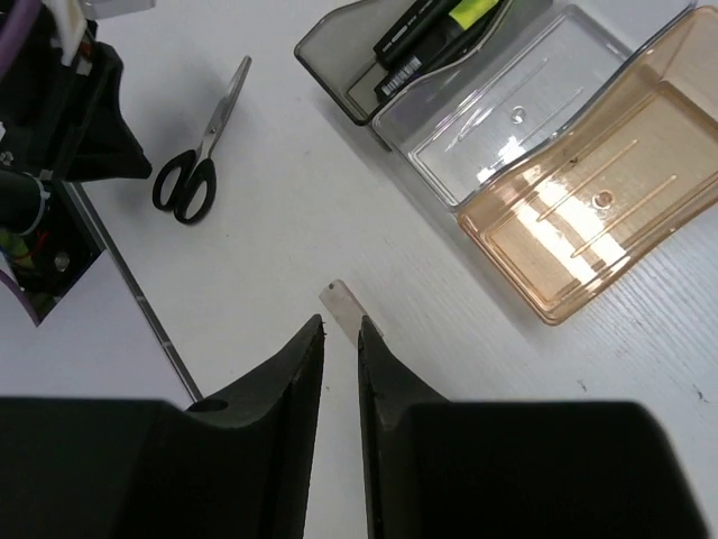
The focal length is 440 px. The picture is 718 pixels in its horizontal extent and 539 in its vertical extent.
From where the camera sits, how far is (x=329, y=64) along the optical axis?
1.049 feet

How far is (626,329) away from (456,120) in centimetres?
18.1

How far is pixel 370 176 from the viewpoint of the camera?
33.8cm

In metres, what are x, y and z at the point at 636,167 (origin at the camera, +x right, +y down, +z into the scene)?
(0.176, -0.069, 0.276)

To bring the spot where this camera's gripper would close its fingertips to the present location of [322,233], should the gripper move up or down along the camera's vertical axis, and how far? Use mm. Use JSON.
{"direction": "up", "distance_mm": 51}

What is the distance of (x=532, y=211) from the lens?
11.65 inches

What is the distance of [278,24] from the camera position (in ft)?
1.24

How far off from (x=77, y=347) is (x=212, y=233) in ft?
0.62

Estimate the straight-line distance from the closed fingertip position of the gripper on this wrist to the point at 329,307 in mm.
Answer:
182

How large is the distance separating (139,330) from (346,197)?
9.10 inches

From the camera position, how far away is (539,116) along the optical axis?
0.30 meters

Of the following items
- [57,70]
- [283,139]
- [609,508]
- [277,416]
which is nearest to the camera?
[609,508]

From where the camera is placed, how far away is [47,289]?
17.73 inches

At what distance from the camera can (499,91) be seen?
30.9 cm

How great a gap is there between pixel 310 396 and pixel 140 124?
1.366 feet

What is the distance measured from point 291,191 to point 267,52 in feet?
0.42

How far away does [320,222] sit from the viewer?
35.1 centimetres

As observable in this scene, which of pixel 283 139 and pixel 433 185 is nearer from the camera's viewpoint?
pixel 433 185

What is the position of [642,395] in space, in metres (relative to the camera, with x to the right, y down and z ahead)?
(0.173, 0.073, 0.266)

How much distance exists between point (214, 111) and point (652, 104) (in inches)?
13.39

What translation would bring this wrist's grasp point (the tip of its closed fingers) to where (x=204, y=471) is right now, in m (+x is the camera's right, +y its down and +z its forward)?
(-0.010, 0.004, -0.103)

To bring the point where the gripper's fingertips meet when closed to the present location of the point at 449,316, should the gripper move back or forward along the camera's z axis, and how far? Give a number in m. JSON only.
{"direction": "forward", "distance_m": 0.161}

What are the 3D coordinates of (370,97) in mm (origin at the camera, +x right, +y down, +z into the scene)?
(9, -139, 341)

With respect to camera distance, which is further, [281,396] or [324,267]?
[324,267]

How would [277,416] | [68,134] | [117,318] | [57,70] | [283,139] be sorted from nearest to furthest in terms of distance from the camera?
[277,416], [57,70], [68,134], [283,139], [117,318]

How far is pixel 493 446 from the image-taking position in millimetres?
32
